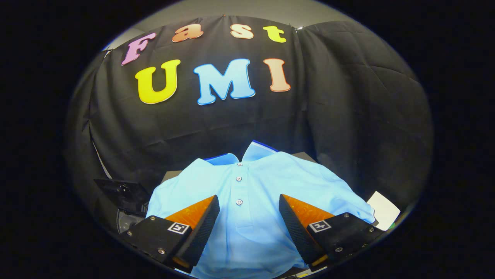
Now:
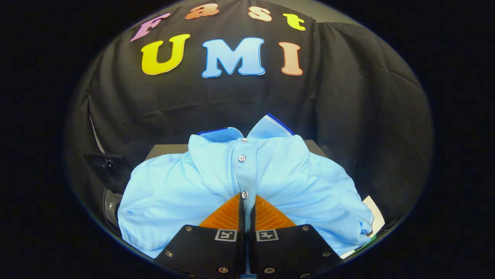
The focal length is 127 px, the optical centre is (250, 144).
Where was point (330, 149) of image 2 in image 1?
[328, 156]
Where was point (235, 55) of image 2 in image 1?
[225, 79]
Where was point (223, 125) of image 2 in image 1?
[222, 151]
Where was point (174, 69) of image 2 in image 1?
[171, 98]
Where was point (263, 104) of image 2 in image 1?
[259, 124]
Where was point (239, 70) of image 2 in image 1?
[232, 94]
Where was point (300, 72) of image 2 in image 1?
[288, 87]
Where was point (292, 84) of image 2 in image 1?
[283, 99]
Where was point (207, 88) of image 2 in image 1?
[204, 115]
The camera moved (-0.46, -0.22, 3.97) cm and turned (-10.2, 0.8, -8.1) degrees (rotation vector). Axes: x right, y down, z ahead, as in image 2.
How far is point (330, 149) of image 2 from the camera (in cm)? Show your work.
Same point in image 1: (328, 156)
Lens distortion: too large to triangulate
Depth by eye ≈ 74.9 cm
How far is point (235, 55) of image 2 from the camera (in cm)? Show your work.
Same point in image 1: (225, 79)
Lens distortion: too large to triangulate
Depth by eye ≈ 53.2 cm
